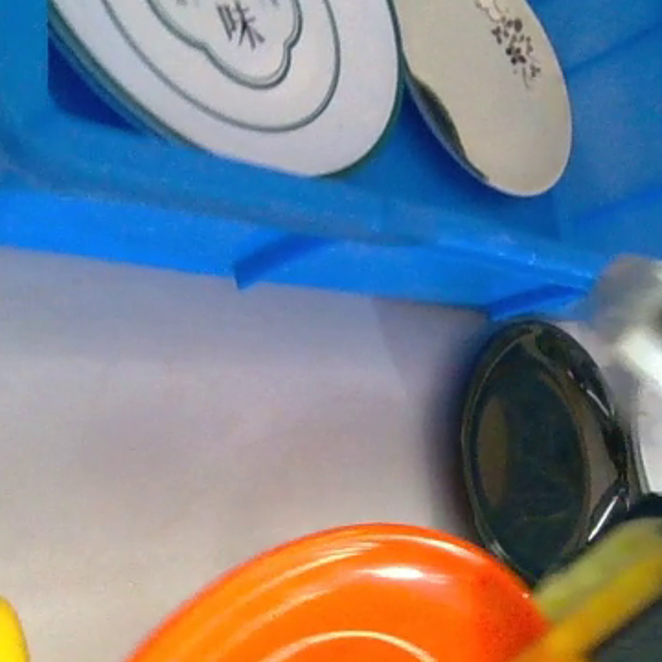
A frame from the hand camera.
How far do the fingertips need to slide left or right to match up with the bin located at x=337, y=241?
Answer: 13 millimeters to the left
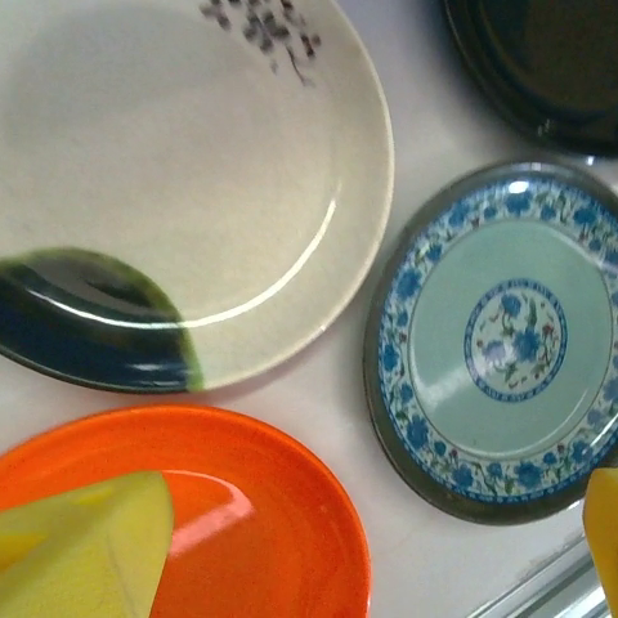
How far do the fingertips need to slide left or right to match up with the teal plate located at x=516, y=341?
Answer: 62 millimeters to the right
